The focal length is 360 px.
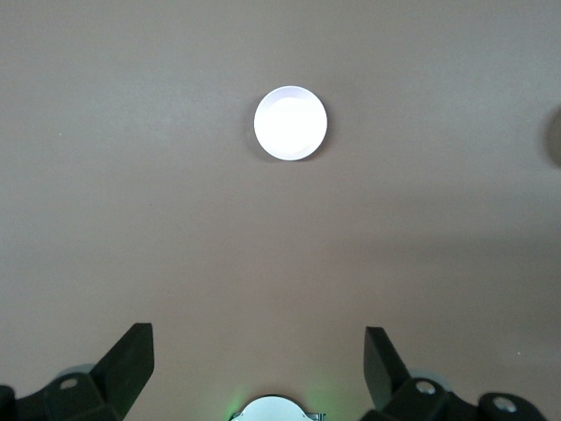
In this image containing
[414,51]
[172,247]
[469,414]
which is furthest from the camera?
[172,247]

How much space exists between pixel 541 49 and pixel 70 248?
906 mm

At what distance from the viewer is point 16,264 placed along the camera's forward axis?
69.5 cm

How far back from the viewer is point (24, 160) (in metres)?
0.661

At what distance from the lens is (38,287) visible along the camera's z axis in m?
0.700

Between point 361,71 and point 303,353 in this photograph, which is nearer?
point 361,71

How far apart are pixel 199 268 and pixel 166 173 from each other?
18.6 centimetres

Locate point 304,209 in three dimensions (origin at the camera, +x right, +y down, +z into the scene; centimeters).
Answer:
(4.3, -0.2, 65.1)

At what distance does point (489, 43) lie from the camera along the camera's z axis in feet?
1.939

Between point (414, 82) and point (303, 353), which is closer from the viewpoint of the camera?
point (414, 82)

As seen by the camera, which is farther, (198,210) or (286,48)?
(198,210)

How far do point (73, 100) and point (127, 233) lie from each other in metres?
0.255

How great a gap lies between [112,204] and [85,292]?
0.187 m

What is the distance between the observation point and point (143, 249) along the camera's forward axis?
0.677 metres

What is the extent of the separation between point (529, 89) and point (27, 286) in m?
0.987

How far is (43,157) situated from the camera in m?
0.658

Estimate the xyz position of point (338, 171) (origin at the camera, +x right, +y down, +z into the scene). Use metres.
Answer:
(0.103, -0.070, 0.638)

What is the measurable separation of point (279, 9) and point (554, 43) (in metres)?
0.456

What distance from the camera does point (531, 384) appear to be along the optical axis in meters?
0.679

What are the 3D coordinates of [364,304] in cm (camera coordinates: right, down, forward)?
(15.8, 17.7, 67.2)

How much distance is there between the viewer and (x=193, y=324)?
0.696 m

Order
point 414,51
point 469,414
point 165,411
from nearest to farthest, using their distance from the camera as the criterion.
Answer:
1. point 469,414
2. point 414,51
3. point 165,411

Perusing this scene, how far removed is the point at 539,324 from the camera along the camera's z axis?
65.9 cm
